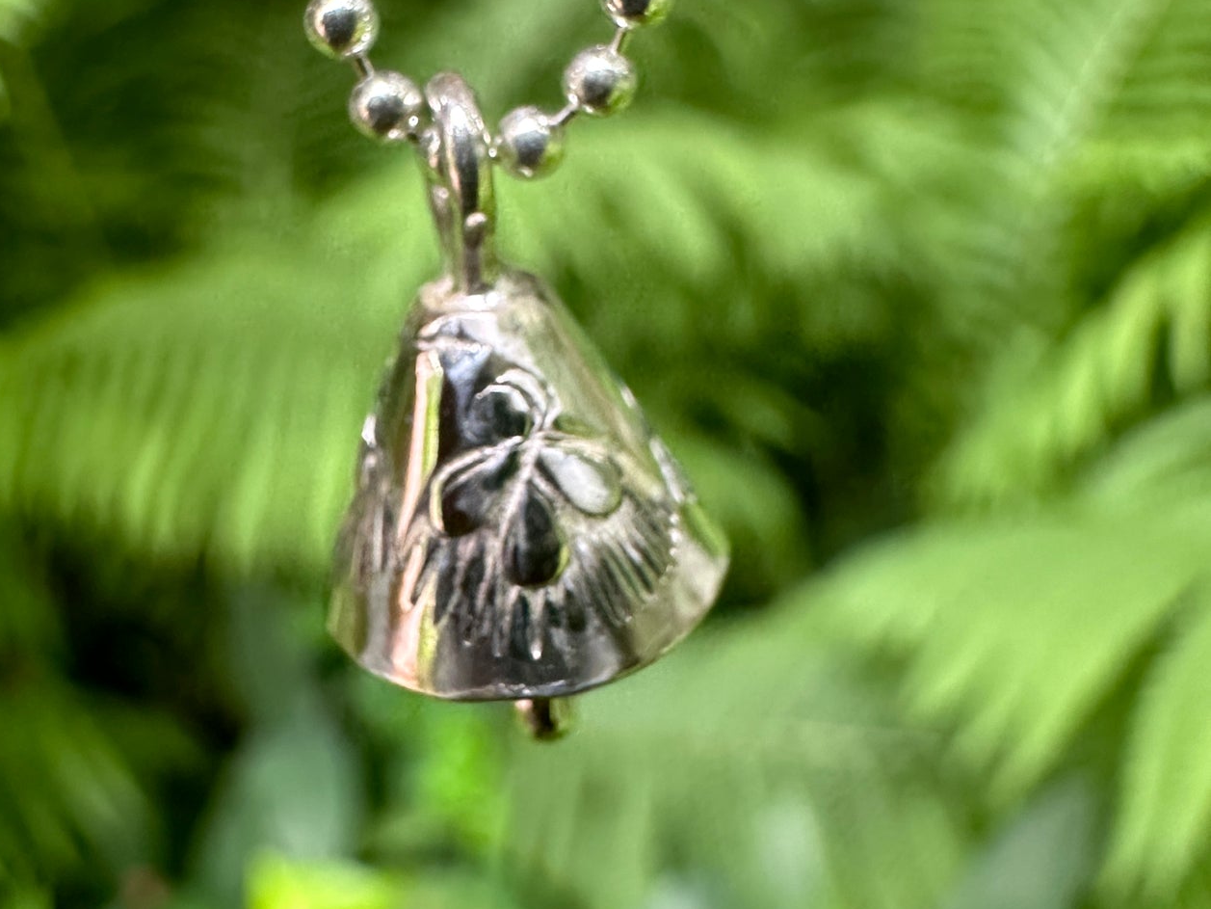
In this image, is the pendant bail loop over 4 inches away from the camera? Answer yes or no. no
